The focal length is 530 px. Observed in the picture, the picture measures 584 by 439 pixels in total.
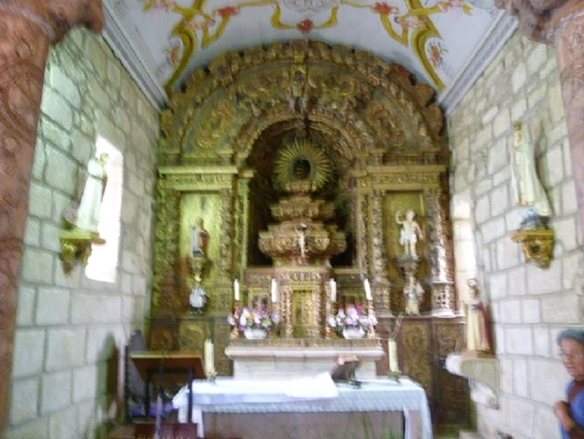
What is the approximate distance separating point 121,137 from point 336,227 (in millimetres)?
3361

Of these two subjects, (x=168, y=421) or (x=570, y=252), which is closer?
(x=570, y=252)

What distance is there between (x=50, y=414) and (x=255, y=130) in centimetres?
519

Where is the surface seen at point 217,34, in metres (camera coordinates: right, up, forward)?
(-1.14, 2.82, 8.14)

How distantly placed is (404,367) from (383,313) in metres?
0.79

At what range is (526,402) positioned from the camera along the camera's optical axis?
543 cm

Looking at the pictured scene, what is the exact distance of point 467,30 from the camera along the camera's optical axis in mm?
6848

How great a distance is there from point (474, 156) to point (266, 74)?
3587 millimetres

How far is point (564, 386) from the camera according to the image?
4.70 m

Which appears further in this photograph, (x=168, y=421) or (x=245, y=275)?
(x=245, y=275)

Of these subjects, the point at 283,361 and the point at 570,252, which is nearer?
the point at 570,252

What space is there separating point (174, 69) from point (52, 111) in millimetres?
3654

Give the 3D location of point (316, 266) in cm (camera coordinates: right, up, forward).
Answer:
(34, -67, 749)

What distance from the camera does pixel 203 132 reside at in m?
8.52

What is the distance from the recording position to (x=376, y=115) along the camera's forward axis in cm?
853

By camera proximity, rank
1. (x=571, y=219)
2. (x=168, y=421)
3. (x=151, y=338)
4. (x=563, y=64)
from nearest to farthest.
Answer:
(x=563, y=64), (x=571, y=219), (x=168, y=421), (x=151, y=338)

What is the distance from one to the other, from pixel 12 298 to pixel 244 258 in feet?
15.9

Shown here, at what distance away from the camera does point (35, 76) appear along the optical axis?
359 centimetres

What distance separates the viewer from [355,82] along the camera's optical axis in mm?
8555

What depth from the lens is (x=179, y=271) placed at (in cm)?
797

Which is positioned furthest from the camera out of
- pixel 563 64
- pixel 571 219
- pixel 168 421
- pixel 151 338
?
pixel 151 338

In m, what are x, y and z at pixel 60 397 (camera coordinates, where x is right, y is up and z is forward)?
(-2.12, -1.63, 4.87)

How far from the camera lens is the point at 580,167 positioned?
3.72m
